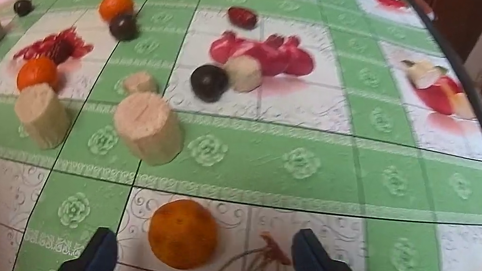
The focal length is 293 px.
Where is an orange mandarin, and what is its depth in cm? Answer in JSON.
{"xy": [183, 232], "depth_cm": 12.1}
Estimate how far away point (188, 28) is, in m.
0.25
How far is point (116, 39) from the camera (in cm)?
23.9
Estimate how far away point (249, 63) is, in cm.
19.4
